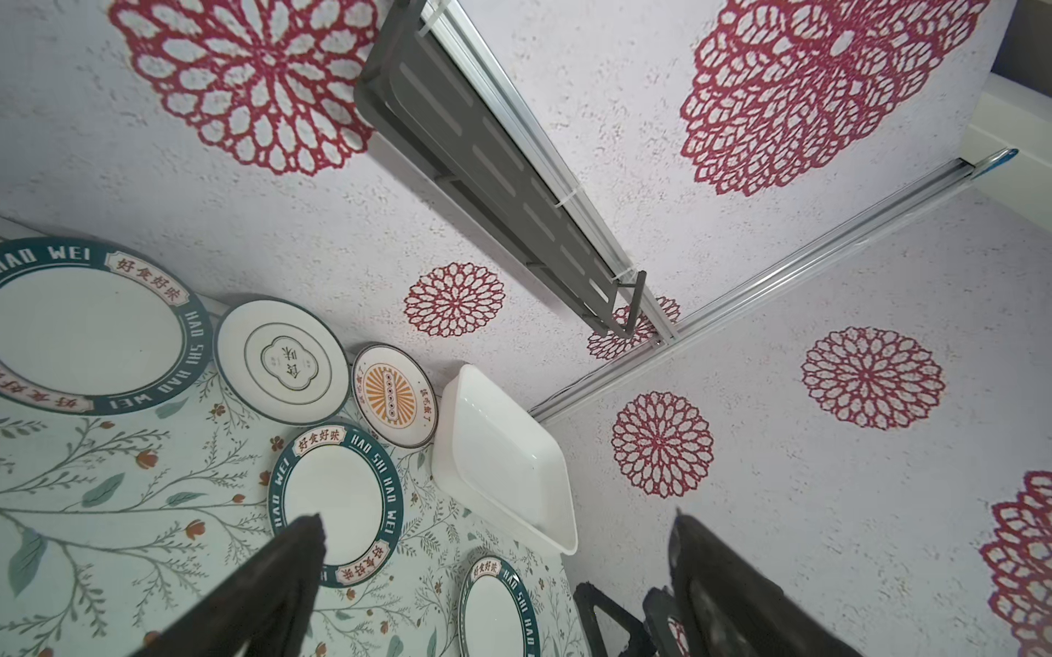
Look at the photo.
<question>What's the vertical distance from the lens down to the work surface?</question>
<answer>The camera is 43.1 cm above the work surface.</answer>
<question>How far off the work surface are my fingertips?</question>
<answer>The fingertips are 36.8 cm off the work surface.</answer>
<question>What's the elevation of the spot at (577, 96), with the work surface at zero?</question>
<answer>Measured up from the work surface, the spot at (577, 96) is at 47.3 cm.</answer>
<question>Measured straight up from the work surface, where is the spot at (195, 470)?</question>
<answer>The spot at (195, 470) is 0.0 cm above the work surface.</answer>
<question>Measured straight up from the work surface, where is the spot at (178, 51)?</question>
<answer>The spot at (178, 51) is 23.0 cm above the work surface.</answer>
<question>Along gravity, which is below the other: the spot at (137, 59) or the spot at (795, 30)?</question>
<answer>Of the spot at (137, 59) and the spot at (795, 30), the spot at (137, 59) is lower.</answer>
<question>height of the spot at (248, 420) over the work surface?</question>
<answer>The spot at (248, 420) is 0.0 cm above the work surface.</answer>
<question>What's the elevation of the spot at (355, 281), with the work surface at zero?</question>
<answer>Measured up from the work surface, the spot at (355, 281) is at 10.6 cm.</answer>
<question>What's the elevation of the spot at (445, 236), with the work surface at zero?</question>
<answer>Measured up from the work surface, the spot at (445, 236) is at 24.6 cm.</answer>
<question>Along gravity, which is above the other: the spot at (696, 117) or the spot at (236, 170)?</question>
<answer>The one that's higher is the spot at (696, 117).</answer>
